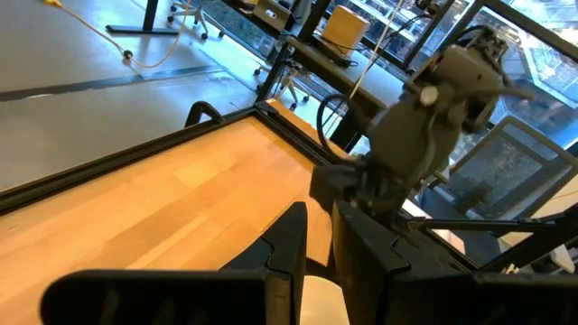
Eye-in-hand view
The distance between the camera and the spot at pixel x=227, y=14 comes out to 365.9 cm.
As far as I can tell, the spot at pixel x=248, y=187 is 60.3 cm from the camera.
Seen from the camera, the spot at pixel x=244, y=162 lies at a depth of 65.3 cm.
Measured from the camera, the closer of the spot at pixel x=481, y=228 and the spot at pixel x=229, y=25 is the spot at pixel x=481, y=228.
Looking through the camera, the spot at pixel x=249, y=208 is about 56.0 cm away.
Relative to the camera, the spot at pixel x=386, y=67 sits at a depth of 147.8 cm.
From the spot at pixel x=481, y=228 to the spot at pixel x=248, y=187 it is 54.2 cm.
